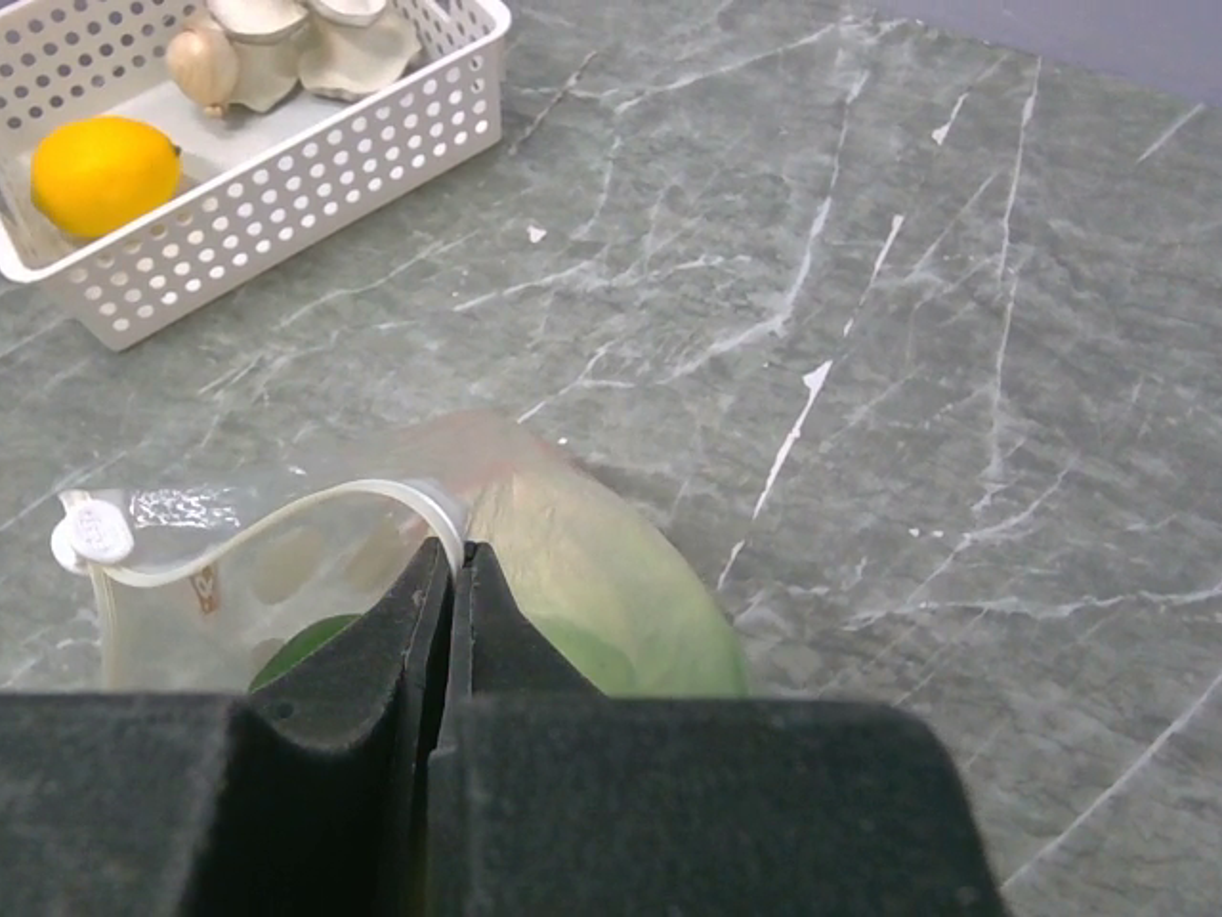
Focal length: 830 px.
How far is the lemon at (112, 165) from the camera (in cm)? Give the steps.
True size ≈ 8.7 cm
Edges: (33, 205), (168, 138)
Apparent size = √((168 − 33)² + (205 − 138)²) = 151 px
Distance = focal length × true size ÷ apparent size = 830 × 8.7 ÷ 151 = 47.8 cm
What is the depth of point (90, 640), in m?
0.400
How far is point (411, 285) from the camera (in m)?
0.477
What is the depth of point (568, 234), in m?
0.484
